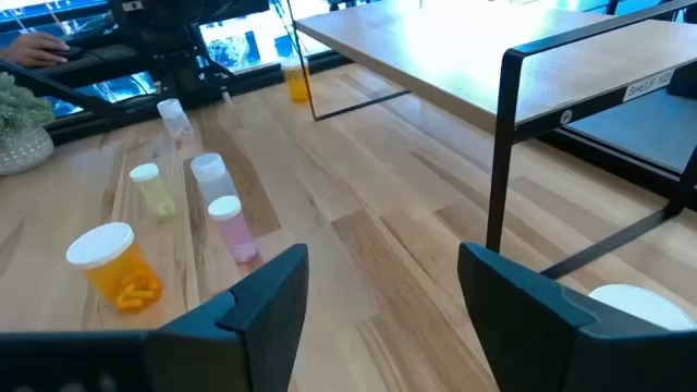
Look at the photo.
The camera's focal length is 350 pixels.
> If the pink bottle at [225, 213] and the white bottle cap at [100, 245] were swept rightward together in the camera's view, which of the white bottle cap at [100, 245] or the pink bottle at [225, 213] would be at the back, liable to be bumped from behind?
the white bottle cap
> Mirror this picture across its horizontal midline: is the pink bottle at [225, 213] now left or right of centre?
left
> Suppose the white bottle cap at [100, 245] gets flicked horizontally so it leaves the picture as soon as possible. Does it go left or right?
left
